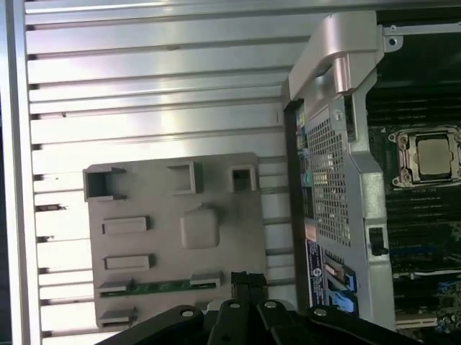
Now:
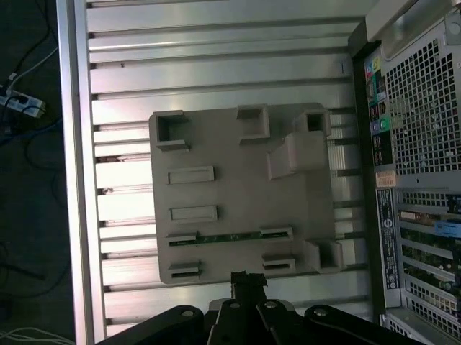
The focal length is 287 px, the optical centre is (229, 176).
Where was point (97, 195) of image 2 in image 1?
[37, 243]
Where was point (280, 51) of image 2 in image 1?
[216, 101]
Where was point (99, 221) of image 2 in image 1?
[38, 268]
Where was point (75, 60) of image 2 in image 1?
[17, 112]
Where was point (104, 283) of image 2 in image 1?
[43, 329]
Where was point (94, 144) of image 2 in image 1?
[35, 193]
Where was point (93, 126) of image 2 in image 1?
[33, 175]
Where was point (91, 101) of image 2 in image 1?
[32, 151]
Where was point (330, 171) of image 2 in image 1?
[264, 219]
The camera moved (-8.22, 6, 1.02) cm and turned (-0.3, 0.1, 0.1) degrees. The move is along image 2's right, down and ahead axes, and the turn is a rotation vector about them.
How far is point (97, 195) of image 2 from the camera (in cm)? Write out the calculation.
Match in image 1: (37, 243)
Lens distortion: small
Without the rotation = (37, 243) rotated by (0.3, -0.1, -0.1) degrees = (37, 242)
Shift in x = 37 - 97 = -60 px
Pixels from centre = 37 - 229 = -192 px
Depth = (focal length · move right - pixels from centre · move ahead) / shift = (287 · (-8.22) - (-192) · 1.02) / (-60) = (-2359.14 - (-195.84)) / (-60) = -2163.3 / (-60) = 36.1 cm
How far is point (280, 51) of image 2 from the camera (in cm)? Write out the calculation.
Match in image 1: (216, 101)
Lens distortion: small
Without the rotation = (216, 101) rotated by (0.3, -0.1, -0.1) degrees = (215, 99)
Shift in x = 215 - 280 = -65 px
Pixels from centre = 215 - 229 = -14 px
Depth = (focal length · move right - pixels from centre · move ahead) / shift = (287 · (-8.22) - (-14) · 1.02) / (-65) = (-2359.14 - (-14.28)) / (-65) = -2344.86 / (-65) = 36.1 cm
